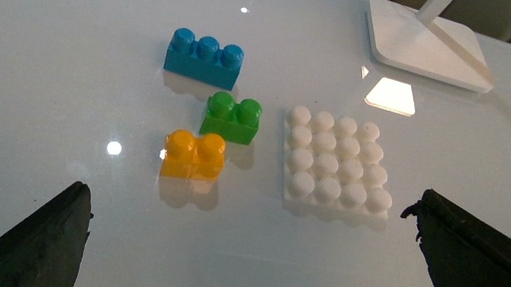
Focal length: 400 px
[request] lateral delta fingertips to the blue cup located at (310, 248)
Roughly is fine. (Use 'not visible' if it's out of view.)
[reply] not visible
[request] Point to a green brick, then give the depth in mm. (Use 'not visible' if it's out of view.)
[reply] (233, 118), 451 mm
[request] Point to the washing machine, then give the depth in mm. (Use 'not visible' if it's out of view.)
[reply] not visible
